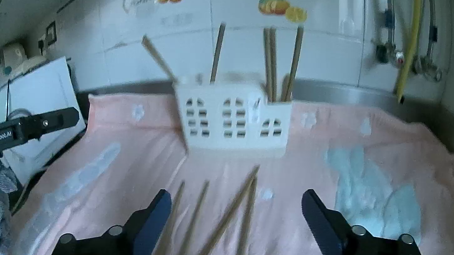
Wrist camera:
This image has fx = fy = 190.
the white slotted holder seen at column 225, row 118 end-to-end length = 18.7 cm
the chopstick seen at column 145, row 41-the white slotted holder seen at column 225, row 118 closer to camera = the chopstick
